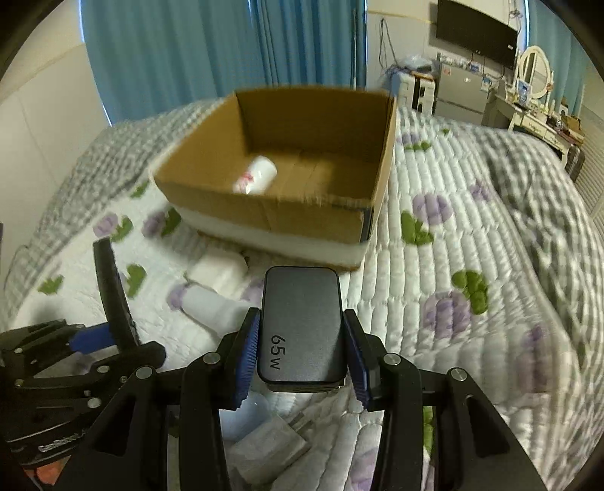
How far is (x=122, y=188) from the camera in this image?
290mm

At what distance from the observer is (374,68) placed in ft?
4.58

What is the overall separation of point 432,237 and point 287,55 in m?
2.17

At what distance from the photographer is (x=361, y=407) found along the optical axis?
125mm

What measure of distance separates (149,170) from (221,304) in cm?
30.5

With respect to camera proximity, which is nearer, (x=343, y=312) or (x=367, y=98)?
(x=343, y=312)

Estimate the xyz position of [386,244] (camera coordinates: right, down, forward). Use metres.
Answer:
(0.089, -0.010, 0.233)

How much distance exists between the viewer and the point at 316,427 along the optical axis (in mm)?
133

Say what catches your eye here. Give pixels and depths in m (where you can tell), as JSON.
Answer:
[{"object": "white plug", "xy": [268, 448], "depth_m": 0.116}, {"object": "white adapter", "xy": [219, 266], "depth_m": 0.228}, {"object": "floral quilt", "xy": [452, 265], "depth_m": 0.178}, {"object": "cylinder", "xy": [111, 290]}, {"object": "white bottle", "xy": [254, 174], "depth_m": 0.266}, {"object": "box", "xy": [279, 211], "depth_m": 0.166}]

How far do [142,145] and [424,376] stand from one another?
55.5 centimetres

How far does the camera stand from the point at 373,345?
0.260 ft

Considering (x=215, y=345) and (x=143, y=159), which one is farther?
(x=143, y=159)

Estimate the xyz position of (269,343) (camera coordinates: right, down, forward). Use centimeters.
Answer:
(-1.4, 3.8, 9.4)

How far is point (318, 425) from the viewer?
5.28 inches

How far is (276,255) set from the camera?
0.25 meters

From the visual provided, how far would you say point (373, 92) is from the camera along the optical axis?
0.695ft

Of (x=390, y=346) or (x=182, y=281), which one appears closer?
(x=390, y=346)

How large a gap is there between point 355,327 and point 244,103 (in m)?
0.32
